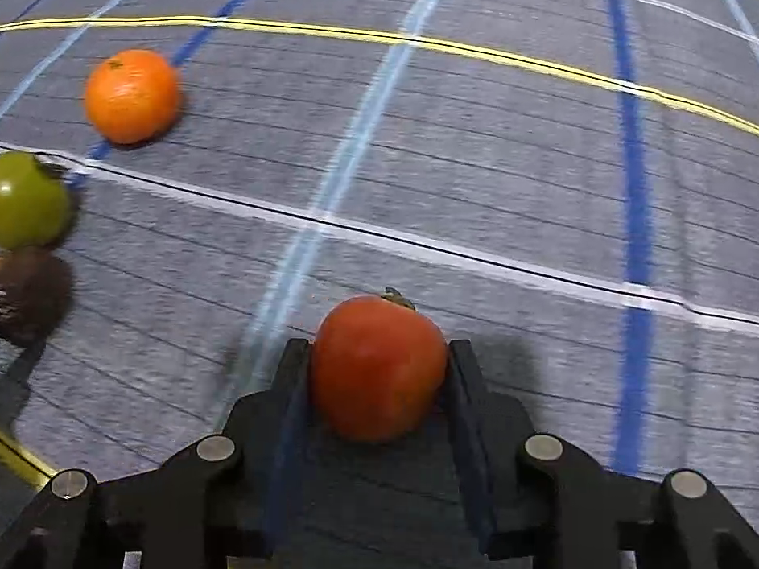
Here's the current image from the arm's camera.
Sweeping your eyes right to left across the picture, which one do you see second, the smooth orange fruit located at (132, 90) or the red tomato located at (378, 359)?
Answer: the smooth orange fruit
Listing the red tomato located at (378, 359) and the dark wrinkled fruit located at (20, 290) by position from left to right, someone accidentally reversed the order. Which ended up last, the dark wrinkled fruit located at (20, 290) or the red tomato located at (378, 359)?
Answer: the dark wrinkled fruit
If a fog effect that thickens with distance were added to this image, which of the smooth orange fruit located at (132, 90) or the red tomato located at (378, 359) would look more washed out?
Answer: the smooth orange fruit
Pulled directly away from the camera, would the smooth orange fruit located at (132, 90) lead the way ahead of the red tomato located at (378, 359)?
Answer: yes
